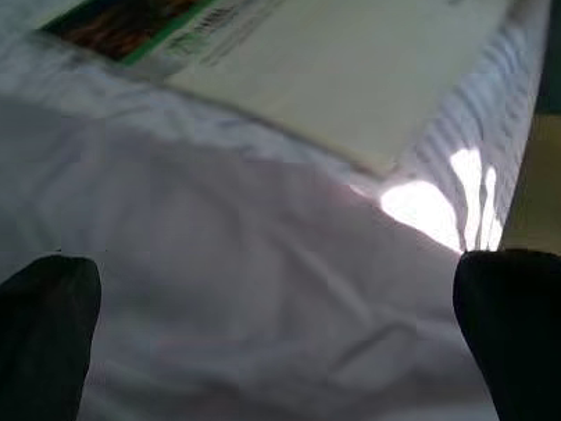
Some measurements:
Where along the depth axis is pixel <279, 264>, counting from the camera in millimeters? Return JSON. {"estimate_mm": 216}
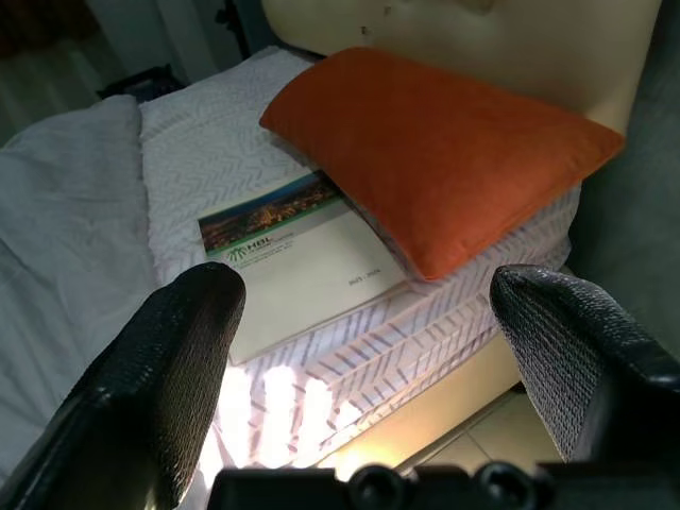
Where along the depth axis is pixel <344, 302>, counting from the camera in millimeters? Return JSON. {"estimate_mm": 464}
